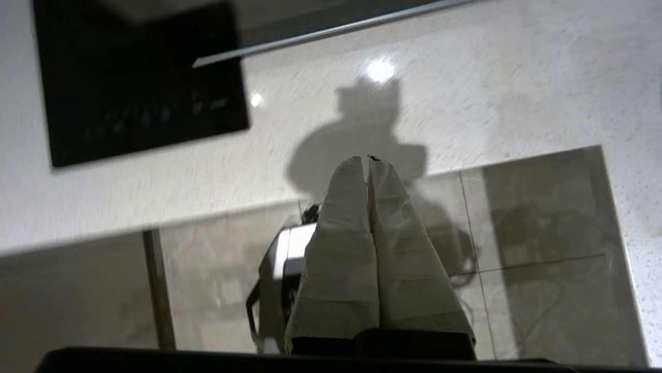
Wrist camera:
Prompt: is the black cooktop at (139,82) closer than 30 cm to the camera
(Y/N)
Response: N

